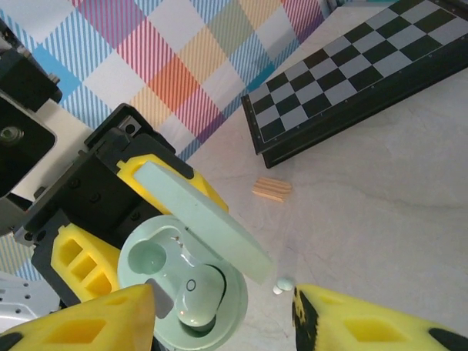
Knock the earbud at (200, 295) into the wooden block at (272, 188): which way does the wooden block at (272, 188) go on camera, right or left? right
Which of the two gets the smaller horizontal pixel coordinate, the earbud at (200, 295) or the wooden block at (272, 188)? the earbud
